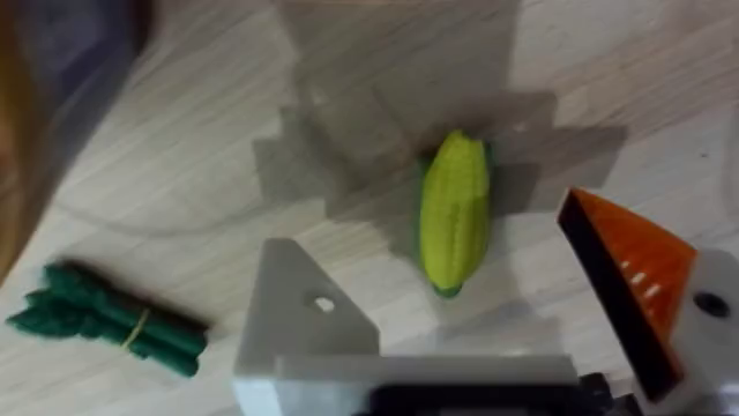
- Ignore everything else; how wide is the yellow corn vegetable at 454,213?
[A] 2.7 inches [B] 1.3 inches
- B
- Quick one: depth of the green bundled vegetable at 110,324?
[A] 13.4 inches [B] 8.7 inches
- B
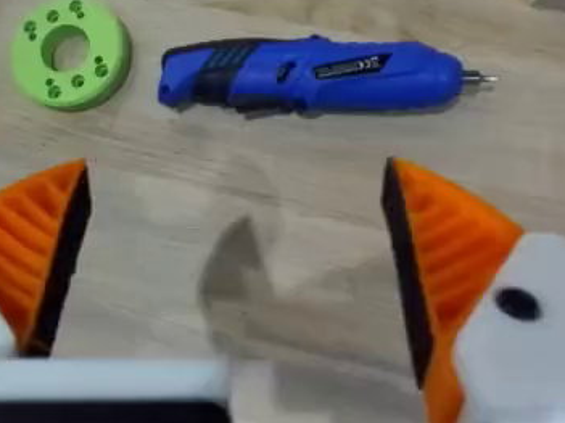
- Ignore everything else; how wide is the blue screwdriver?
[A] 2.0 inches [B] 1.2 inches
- A
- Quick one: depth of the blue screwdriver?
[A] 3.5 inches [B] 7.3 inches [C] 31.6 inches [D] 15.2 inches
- D
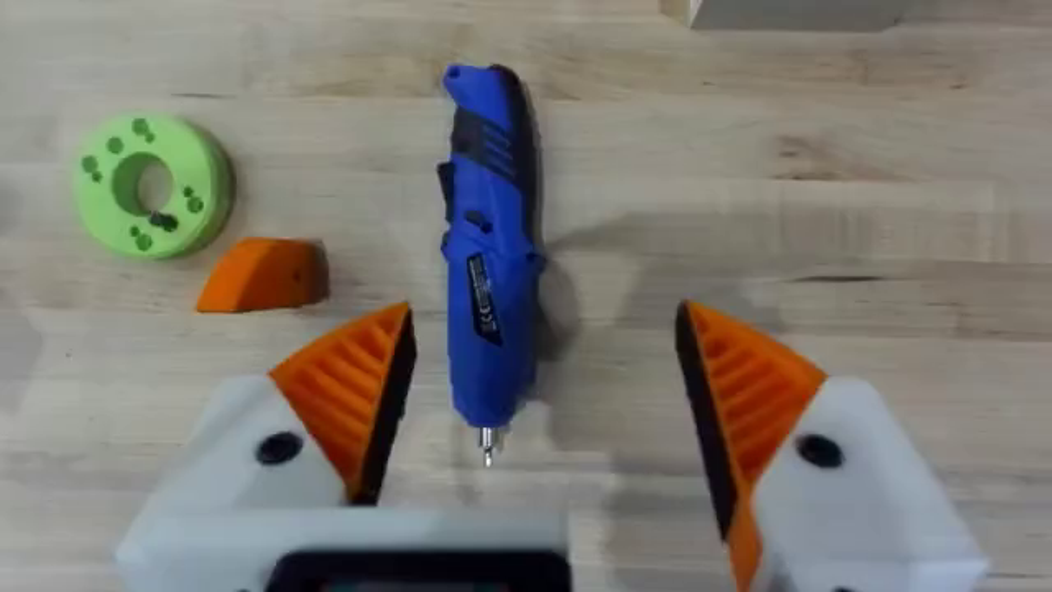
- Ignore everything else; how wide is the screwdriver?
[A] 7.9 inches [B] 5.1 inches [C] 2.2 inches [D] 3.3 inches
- C
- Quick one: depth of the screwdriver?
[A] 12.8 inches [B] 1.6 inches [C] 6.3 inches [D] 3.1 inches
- A
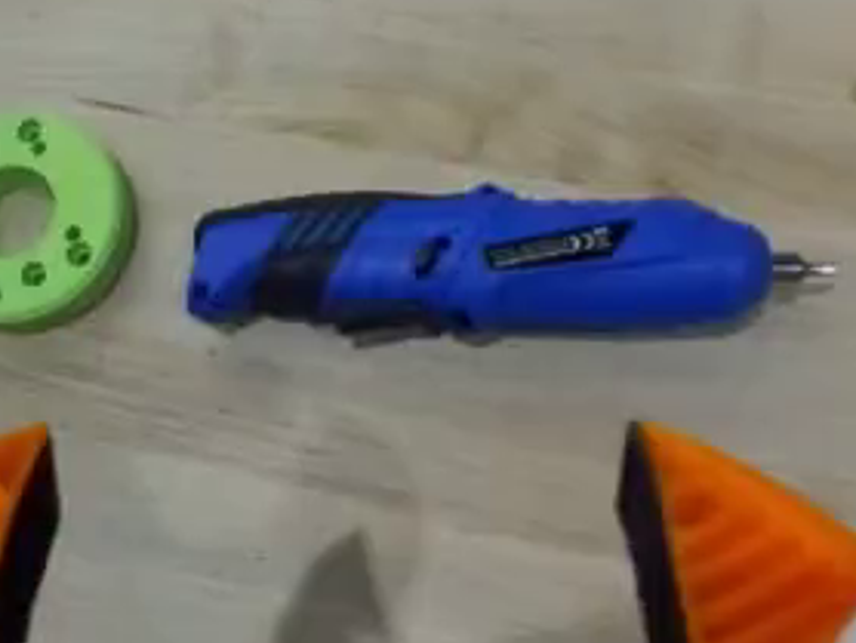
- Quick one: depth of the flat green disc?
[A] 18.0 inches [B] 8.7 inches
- A
